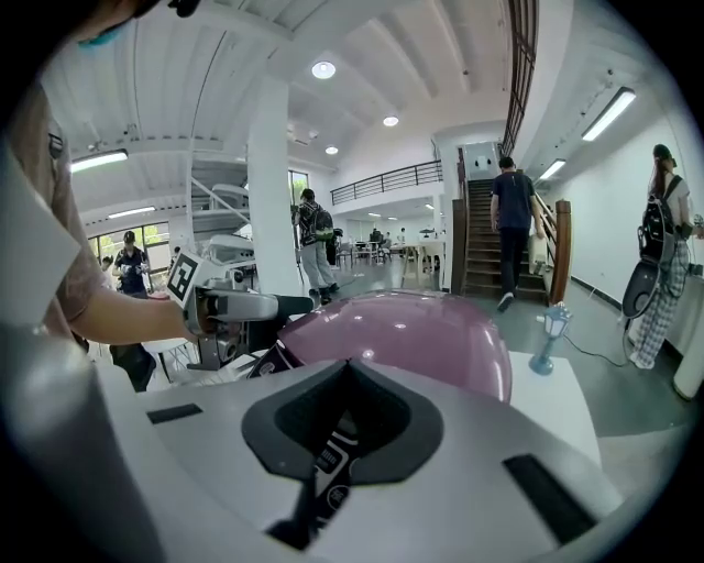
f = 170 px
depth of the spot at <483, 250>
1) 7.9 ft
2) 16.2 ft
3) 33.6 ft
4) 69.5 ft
1

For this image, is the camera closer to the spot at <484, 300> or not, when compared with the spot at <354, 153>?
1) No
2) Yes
2

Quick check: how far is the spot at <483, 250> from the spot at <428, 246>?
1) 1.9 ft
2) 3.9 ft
2

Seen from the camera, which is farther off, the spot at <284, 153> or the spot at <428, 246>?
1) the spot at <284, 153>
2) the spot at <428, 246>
2

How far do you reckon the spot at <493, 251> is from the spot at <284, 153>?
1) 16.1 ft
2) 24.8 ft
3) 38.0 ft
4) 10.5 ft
4

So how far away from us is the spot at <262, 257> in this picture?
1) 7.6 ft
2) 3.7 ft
2

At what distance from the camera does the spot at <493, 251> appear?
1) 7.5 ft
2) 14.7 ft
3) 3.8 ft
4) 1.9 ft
1

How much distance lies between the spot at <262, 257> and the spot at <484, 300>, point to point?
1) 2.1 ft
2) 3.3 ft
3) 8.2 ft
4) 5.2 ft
3

